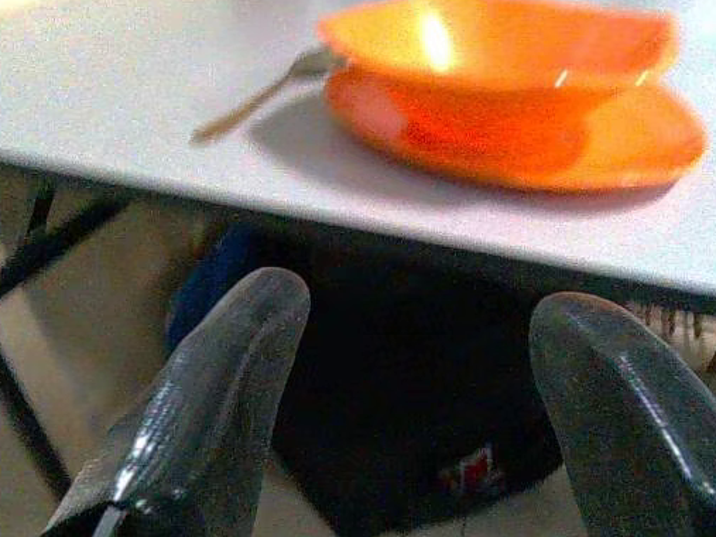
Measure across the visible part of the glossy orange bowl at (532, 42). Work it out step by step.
Physical size ≈ 18.3 cm
Edge pixels: (319, 22), (674, 56)
Apparent size = √((674 − 319)² + (56 − 22)²) = 357 px
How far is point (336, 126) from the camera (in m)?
0.356
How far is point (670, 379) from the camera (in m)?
0.069
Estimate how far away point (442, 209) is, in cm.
27.9
